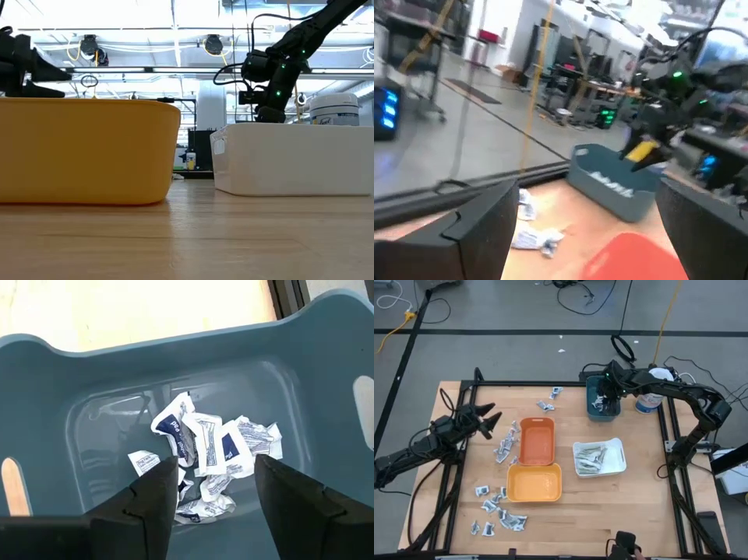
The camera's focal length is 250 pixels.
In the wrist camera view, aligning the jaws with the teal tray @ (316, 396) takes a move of 3 in to the right and 0 in up.
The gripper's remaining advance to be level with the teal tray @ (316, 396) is 3 in.
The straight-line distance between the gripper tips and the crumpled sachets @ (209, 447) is 3 in.
